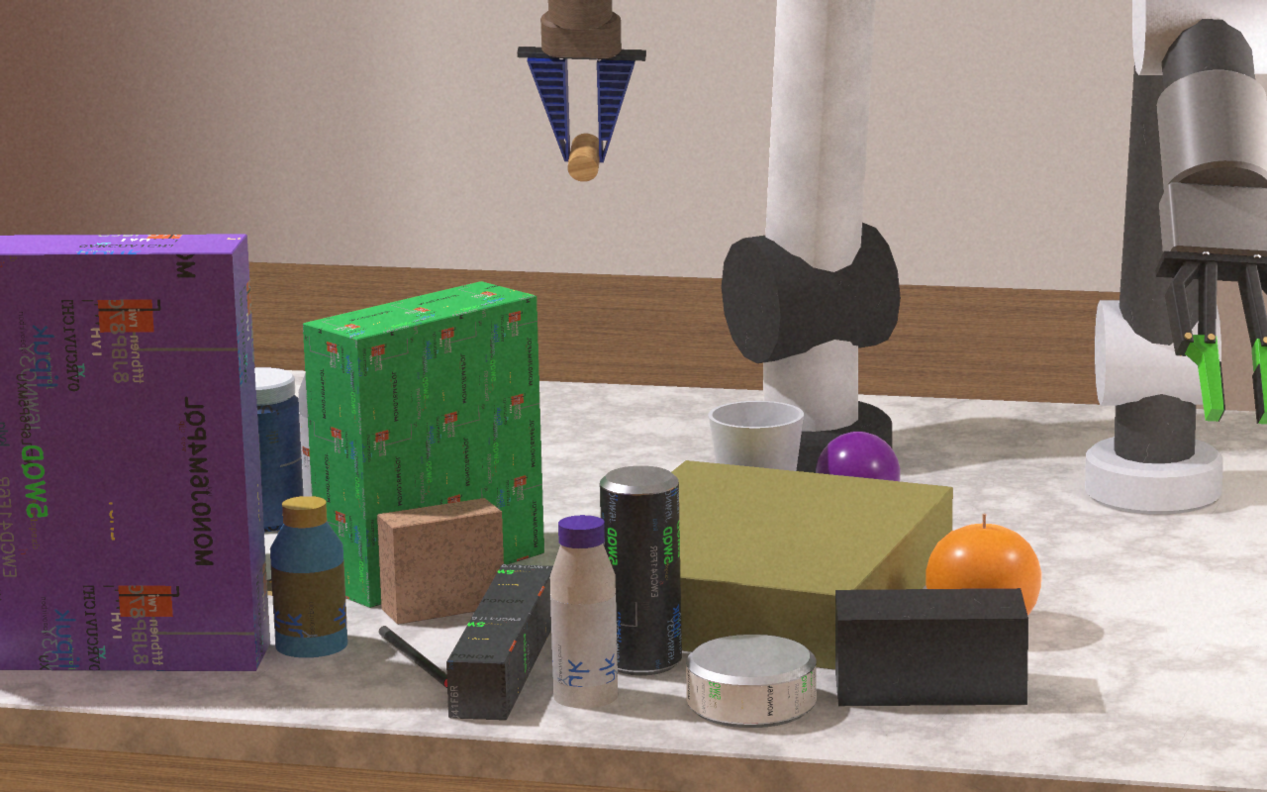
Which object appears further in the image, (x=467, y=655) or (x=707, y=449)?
(x=707, y=449)

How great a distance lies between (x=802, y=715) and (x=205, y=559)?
418 millimetres

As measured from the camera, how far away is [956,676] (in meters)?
2.018

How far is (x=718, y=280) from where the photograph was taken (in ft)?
22.367

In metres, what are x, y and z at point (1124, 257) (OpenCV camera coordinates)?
(0.373, -0.105, 2.352)

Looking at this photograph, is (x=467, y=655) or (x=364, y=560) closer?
(x=467, y=655)

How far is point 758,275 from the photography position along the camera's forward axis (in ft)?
8.082

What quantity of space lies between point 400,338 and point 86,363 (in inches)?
9.56

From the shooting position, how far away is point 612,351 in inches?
246.87

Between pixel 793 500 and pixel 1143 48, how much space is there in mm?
421

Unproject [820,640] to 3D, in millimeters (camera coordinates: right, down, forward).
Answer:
(126, 164, 2086)

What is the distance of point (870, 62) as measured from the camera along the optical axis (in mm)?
2419

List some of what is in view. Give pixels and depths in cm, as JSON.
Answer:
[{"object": "bottle", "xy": [583, 616], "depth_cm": 201.4}]

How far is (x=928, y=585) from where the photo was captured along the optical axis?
2141mm

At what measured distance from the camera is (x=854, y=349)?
2.504 meters

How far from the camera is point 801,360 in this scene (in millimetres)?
2483

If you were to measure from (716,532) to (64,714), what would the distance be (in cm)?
47.4

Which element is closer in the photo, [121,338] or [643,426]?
[121,338]
